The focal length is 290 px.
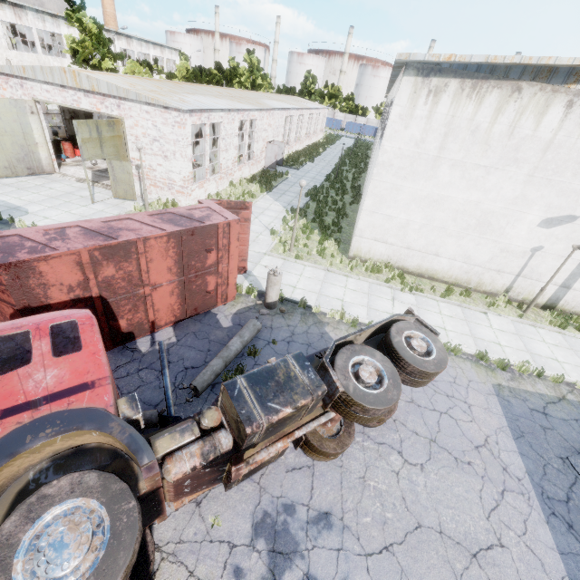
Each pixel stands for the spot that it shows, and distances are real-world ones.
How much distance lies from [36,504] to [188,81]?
49119 millimetres

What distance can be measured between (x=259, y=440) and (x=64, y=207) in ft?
53.9

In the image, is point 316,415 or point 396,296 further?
point 396,296

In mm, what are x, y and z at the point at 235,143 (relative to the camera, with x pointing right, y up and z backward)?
(-3926, 10480, -20766)

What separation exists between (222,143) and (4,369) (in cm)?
1798

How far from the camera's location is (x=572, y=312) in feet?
43.5

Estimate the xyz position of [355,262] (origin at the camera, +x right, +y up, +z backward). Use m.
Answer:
(3.18, 1.34, -14.05)

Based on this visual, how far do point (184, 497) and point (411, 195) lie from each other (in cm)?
1280

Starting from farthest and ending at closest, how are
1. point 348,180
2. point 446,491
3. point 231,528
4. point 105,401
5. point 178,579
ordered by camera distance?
point 348,180 > point 446,491 > point 231,528 > point 178,579 > point 105,401

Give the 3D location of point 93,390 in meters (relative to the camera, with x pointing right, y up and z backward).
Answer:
(-2.51, -1.28, -3.71)

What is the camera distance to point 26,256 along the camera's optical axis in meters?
5.68

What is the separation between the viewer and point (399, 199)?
12.7 meters

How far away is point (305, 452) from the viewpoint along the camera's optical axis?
6.39m

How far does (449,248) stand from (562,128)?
212 inches

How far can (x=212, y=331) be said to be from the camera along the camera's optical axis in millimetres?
9125

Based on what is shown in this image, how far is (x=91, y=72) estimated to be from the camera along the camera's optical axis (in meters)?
15.0

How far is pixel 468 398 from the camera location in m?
8.48

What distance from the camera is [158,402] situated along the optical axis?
6.91 meters

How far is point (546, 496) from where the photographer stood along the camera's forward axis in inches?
256

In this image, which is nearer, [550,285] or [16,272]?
[16,272]

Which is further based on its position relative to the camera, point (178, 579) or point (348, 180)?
point (348, 180)

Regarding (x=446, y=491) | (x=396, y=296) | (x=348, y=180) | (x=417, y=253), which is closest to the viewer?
(x=446, y=491)

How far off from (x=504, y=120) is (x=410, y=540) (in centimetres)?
1307
